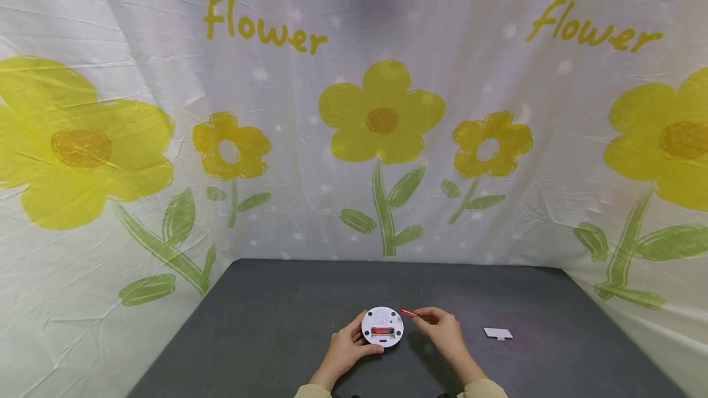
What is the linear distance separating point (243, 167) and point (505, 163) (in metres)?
0.635

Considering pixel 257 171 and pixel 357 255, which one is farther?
pixel 357 255

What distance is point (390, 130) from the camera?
0.612 metres

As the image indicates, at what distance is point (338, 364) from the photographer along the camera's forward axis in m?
0.475

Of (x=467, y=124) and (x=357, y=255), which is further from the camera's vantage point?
(x=357, y=255)

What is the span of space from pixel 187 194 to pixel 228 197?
0.135 metres

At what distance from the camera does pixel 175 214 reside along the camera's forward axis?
0.550m

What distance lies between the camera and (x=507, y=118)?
0.600 m

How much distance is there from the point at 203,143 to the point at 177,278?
1.106ft

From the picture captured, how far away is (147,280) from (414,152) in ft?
2.071

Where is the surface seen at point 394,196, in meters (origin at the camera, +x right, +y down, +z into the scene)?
(0.093, -0.009, 0.718)

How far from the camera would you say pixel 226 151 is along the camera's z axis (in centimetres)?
61.3

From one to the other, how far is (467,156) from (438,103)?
0.520 feet

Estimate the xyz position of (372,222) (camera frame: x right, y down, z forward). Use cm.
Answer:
(3.8, 7.2, 75.8)

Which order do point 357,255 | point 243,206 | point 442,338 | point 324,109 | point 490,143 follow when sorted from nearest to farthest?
point 442,338, point 324,109, point 490,143, point 243,206, point 357,255

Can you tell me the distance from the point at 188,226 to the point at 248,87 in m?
0.356

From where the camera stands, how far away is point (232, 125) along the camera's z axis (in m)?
0.583

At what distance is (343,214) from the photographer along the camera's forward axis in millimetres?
735

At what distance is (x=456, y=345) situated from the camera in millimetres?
469

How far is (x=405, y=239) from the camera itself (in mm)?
796

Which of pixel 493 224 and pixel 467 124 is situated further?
pixel 493 224

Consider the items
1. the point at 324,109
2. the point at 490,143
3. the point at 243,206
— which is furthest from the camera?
the point at 243,206

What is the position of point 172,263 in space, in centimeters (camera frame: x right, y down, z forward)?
(-40.5, 15.4, 57.6)
